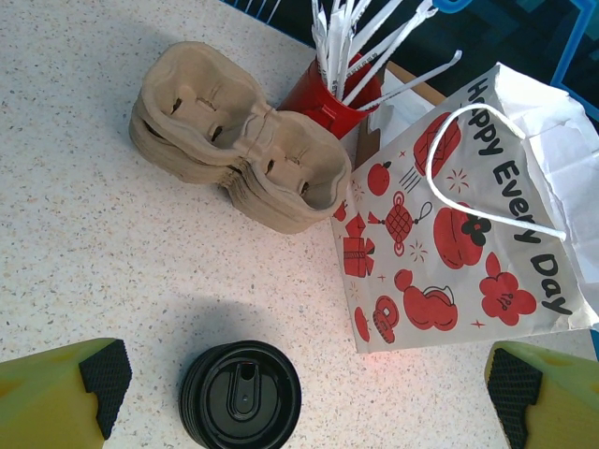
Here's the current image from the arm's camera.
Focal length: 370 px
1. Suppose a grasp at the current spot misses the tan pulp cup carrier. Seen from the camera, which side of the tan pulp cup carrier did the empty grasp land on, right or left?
right
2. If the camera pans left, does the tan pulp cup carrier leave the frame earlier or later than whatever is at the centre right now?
later
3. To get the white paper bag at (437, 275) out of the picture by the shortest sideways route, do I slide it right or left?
right
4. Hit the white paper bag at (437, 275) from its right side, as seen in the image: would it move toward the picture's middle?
yes
